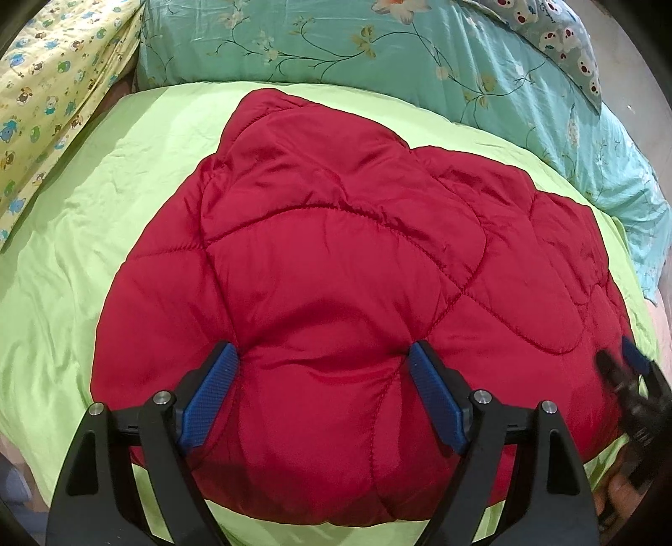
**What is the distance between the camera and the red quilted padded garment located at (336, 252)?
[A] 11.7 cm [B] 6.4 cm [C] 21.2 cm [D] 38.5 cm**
A

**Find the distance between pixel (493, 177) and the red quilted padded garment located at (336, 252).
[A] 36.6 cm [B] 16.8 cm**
B

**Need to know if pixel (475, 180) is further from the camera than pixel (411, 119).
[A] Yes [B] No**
B

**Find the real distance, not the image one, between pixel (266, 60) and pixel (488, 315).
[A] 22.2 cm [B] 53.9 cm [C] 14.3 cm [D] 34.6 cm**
B

